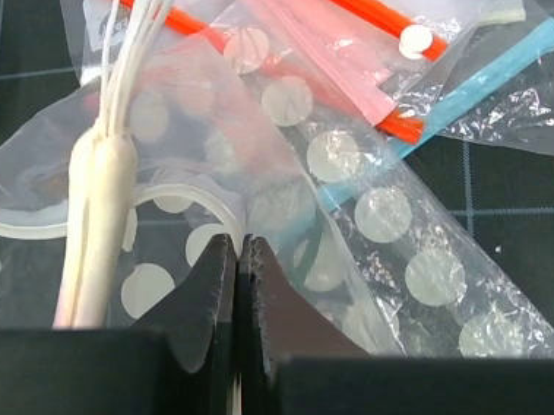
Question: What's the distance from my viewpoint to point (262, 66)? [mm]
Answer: 334 mm

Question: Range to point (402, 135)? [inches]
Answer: 11.9 in

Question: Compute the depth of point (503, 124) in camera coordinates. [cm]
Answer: 30.3 cm

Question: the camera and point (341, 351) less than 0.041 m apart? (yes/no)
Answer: No

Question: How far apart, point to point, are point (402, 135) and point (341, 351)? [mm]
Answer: 236 mm

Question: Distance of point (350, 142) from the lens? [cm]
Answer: 32.2 cm

